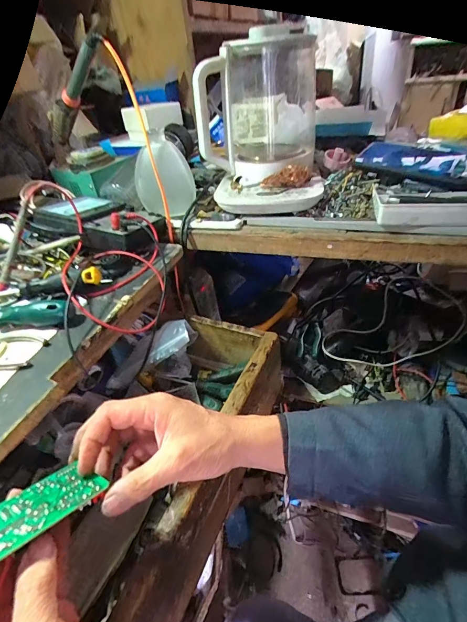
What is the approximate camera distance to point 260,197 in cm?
50.3

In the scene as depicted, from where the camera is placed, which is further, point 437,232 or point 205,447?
point 437,232

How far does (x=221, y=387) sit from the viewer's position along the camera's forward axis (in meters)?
0.474

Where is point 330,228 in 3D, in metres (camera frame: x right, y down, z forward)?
(0.136, -0.116, 0.479)

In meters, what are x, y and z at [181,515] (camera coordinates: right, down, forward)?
(-0.046, 0.180, 0.301)

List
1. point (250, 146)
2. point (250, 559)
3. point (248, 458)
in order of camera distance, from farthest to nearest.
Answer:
point (250, 559), point (250, 146), point (248, 458)

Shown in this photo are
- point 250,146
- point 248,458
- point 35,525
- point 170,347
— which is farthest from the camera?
point 250,146

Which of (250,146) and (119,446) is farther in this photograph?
(250,146)

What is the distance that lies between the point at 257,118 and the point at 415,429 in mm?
552

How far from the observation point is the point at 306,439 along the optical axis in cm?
30.5

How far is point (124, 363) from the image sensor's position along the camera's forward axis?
1.701 feet

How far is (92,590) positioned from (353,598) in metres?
0.751

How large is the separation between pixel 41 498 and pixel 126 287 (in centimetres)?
25.7

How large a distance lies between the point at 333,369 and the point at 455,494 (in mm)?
458

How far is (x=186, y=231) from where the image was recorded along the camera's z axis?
54.3 cm

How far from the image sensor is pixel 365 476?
0.990 feet

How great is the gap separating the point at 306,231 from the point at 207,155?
20.2 centimetres

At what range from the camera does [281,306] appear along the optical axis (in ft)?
2.954

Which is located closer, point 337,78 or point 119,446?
point 119,446

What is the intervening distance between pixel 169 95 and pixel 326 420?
2.978 ft

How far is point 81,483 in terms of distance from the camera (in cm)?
26.6

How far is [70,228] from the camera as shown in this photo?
0.485 m

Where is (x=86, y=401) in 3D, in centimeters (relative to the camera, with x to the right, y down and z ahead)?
(-20.8, 12.9, 48.5)
